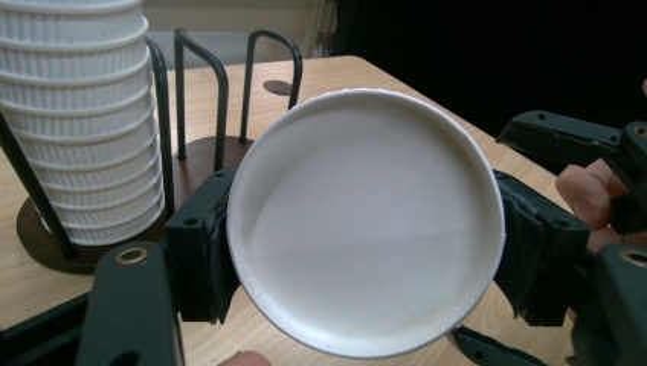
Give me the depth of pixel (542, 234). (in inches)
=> 2.6 inches
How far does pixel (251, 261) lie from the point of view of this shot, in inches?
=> 3.2 inches
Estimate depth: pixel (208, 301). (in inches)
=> 2.9 inches
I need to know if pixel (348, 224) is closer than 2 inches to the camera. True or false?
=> False
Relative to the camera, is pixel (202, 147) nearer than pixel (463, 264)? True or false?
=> False
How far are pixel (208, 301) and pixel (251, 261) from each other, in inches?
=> 0.5 inches
